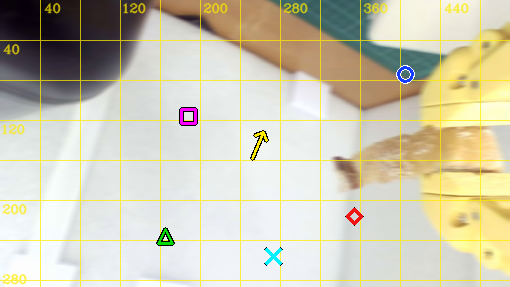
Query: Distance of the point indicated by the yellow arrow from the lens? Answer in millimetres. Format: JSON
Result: {"answer_mm": 568}
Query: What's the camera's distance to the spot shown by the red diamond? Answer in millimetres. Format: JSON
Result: {"answer_mm": 624}
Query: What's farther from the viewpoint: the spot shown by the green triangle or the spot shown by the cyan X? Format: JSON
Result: {"answer": "spot shown by the cyan X"}
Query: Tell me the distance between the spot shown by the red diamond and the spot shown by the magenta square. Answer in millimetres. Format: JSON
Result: {"answer_mm": 343}
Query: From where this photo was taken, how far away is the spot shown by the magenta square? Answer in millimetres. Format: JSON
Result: {"answer_mm": 508}
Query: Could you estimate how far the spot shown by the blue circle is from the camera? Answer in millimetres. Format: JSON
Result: {"answer_mm": 572}
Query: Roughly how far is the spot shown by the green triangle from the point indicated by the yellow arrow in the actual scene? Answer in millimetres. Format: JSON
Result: {"answer_mm": 225}
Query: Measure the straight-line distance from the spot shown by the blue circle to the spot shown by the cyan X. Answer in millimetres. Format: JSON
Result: {"answer_mm": 358}
